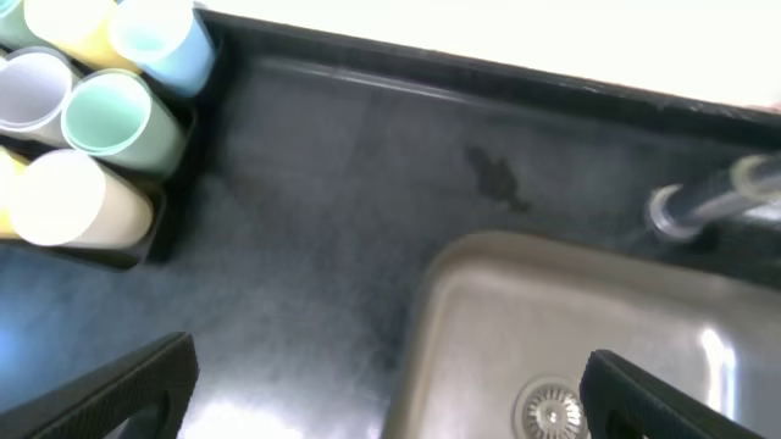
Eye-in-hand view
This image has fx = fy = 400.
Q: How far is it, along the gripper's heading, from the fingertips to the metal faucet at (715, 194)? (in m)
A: Roughly 0.23 metres
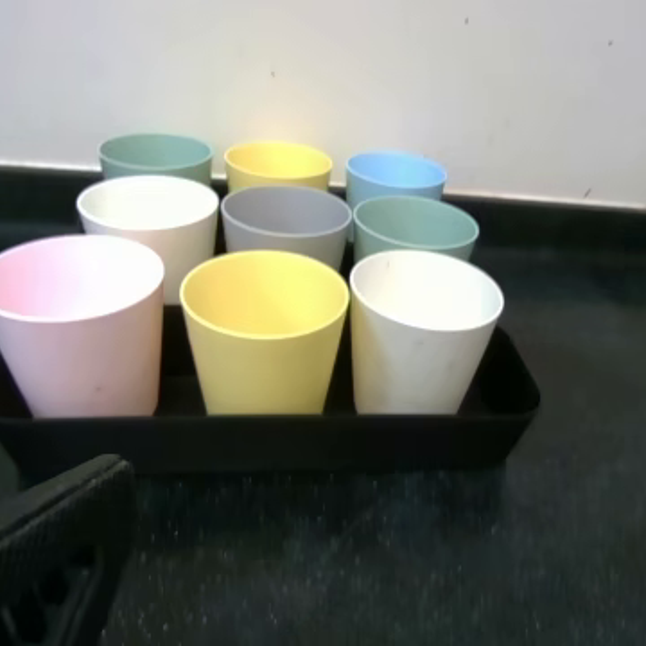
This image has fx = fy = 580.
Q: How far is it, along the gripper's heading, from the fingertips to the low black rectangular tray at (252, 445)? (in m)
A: Roughly 0.14 metres
